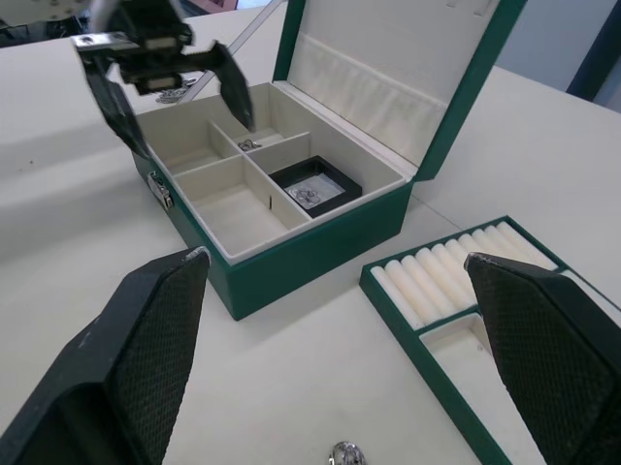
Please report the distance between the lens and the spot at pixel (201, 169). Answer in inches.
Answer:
around 13.4 in
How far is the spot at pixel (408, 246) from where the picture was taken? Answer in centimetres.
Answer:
around 33.4 cm
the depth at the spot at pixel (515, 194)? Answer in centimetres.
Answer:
around 39.1 cm
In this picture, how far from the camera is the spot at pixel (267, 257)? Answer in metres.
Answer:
around 0.249 m
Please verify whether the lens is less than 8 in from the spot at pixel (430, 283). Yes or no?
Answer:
no
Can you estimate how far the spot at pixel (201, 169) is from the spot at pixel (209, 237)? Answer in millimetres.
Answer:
around 109 mm
